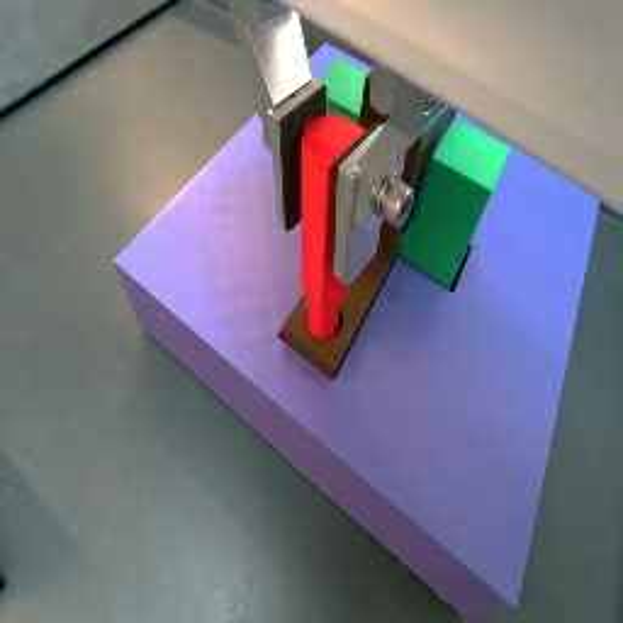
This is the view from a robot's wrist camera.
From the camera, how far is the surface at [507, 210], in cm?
24.4
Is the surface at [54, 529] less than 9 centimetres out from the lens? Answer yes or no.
No.
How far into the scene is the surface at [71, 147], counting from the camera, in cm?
33.0
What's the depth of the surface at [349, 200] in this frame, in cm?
12.0
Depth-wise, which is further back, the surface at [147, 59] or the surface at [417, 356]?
surface at [147, 59]
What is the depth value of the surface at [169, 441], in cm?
22.2
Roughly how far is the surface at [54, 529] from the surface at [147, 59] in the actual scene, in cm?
34.7
